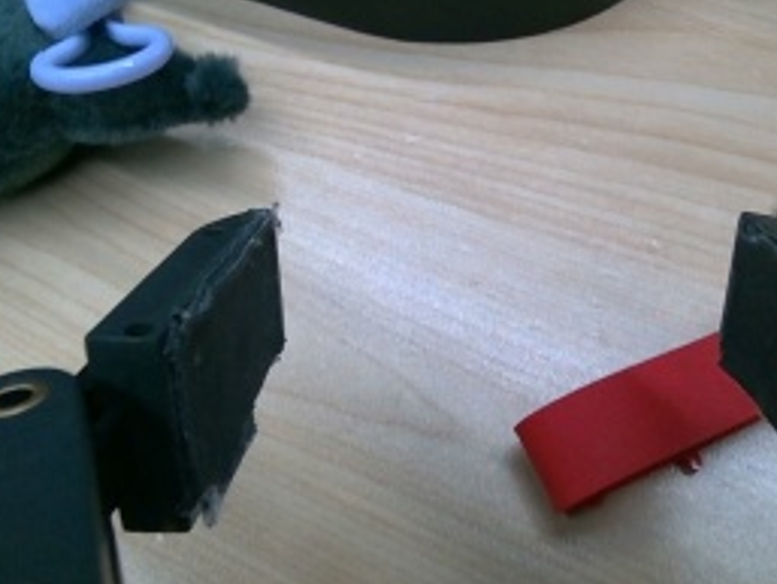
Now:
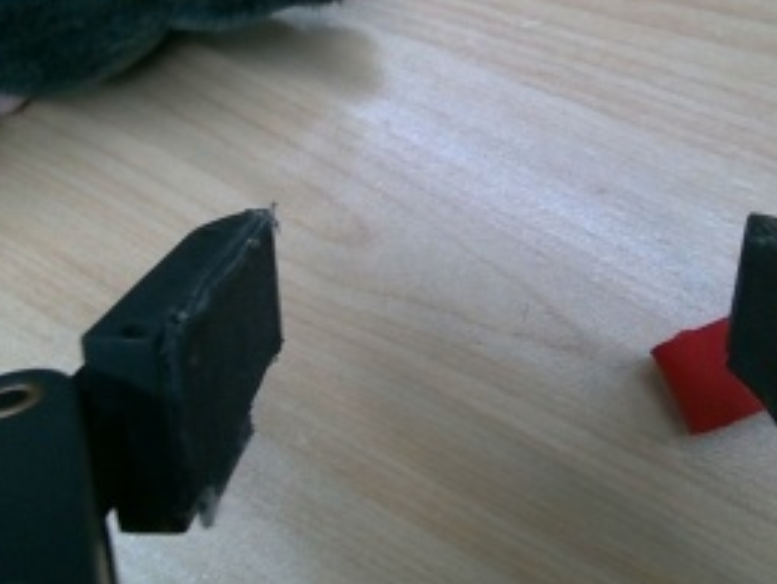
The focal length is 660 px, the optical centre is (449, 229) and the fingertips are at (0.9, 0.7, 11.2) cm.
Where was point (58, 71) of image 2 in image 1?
out of view
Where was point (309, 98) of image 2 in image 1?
[204, 207]
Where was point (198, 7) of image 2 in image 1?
[91, 120]
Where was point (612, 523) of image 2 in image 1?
out of view
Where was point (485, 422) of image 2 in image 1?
[351, 512]
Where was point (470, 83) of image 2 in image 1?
[355, 190]
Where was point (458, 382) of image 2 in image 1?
[326, 473]
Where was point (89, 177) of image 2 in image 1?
out of view
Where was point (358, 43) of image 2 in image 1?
[253, 159]
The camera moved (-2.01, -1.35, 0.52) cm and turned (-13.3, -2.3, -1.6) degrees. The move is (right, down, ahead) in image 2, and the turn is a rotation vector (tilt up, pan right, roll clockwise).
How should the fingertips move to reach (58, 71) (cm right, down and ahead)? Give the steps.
Same point in image 1: out of view, so can't triangulate
Estimated depth ≈ 12.5 cm
Right of the camera = (x - centre x) × depth / focal length = (58 - 449) × 12.5 / 660 = -7.4 cm
Down from the camera = (y - centre y) × depth / focal length = (71 - 229) × 12.5 / 660 = -3.0 cm
Offset = (right, down, depth) - fingertips = (-7.4, -3.0, 12.5) - (0.9, 0.7, 11.2) = (-8.3, -3.7, 1.3) cm
Between the fingers? no
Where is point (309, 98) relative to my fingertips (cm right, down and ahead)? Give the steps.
Same point in image 1: (204, 207)
Lens distortion: small
Corrected for the turn = (204, 207) rotated by (13.3, 2.3, 1.6) degrees = (228, 44)
Parallax in x = 228 - 309 = -81 px
Pixels from centre = 228 - 449 = -221 px
Depth = (focal length × move right - pixels from centre × move ahead) / parallax = (660 × (-2.01) - (-221) × 0.52) / (-81) = (-1326.6 - (-114.92)) / (-81) = -1211.68 / (-81) = 15.0 cm
Right of the camera = (x - centre x) × depth / focal length = (309 - 449) × 15.0 / 660 = -3.2 cm
Down from the camera = (y - centre y) × depth / focal length = (98 - 229) × 15.0 / 660 = -3.0 cm
Offset = (right, down, depth) - fingertips = (-3.2, -3.0, 15.0) - (0.9, 0.7, 11.2) = (-4.1, -3.7, 3.8) cm
Between the fingers? no
